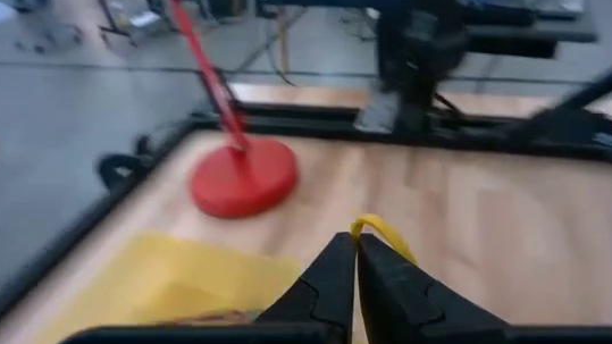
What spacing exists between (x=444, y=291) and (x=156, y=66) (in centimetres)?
392.0

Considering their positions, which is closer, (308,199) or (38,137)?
(308,199)

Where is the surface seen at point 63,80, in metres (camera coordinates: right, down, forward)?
(-2.254, -0.851, 3.518)

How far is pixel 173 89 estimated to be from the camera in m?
3.123

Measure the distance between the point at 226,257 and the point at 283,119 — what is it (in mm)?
287

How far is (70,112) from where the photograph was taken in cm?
294.6

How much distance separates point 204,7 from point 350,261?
4.720 metres

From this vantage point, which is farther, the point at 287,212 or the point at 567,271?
the point at 287,212

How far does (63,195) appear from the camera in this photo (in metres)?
2.094

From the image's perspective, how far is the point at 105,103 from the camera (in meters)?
3.024

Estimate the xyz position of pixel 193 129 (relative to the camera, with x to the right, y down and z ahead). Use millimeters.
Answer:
(-191, -71, 639)

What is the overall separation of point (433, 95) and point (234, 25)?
4209mm

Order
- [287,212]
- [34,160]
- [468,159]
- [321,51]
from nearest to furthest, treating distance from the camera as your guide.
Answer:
[287,212] → [468,159] → [34,160] → [321,51]

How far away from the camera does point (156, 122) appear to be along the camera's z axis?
2.695 metres

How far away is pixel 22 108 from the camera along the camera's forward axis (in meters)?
3.099

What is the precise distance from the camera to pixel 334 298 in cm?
6.6

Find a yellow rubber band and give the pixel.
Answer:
(378, 229)

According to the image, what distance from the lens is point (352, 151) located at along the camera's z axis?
1.785 feet
